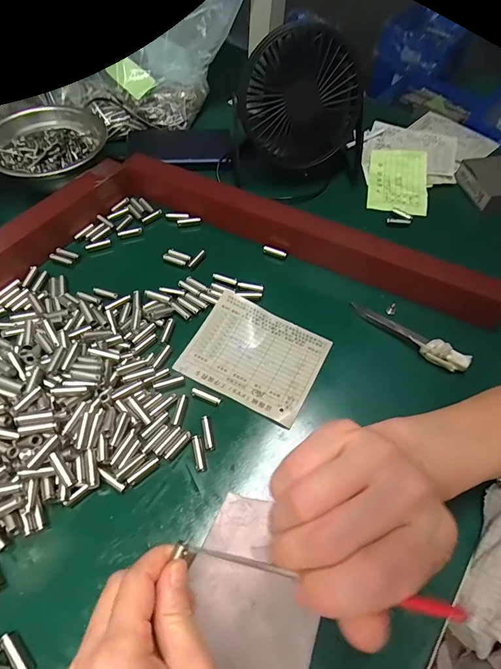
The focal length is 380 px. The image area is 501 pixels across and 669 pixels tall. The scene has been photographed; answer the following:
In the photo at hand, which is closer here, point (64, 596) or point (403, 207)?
point (64, 596)

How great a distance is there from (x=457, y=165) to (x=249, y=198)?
10.36 inches

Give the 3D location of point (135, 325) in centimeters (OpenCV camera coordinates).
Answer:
(-9.8, -0.8, 32.6)

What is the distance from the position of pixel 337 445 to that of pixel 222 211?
30.2 centimetres

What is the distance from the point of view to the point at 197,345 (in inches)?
13.01

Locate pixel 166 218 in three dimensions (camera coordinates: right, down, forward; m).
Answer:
(-0.091, -0.124, 0.413)

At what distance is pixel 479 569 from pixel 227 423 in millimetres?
185

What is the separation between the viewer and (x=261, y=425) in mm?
295

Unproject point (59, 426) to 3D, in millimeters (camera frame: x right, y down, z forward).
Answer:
(-134, 64, 268)

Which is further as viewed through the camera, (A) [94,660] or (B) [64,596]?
(B) [64,596]

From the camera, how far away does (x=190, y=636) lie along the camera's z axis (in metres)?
0.182

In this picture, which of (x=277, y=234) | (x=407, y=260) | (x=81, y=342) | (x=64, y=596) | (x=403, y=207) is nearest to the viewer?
(x=64, y=596)

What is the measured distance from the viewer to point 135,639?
6.50 inches

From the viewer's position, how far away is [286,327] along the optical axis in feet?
1.121

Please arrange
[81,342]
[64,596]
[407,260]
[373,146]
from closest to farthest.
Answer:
[64,596]
[81,342]
[407,260]
[373,146]

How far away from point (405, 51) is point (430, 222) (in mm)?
1482

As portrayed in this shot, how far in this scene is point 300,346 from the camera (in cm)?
33.2

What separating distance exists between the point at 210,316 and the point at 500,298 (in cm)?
24.3

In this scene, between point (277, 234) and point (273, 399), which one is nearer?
point (273, 399)

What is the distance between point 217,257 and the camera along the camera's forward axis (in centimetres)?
39.1

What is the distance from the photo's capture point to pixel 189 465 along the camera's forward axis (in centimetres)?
27.8

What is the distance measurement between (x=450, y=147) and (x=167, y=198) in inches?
13.98

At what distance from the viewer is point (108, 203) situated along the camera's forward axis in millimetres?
418
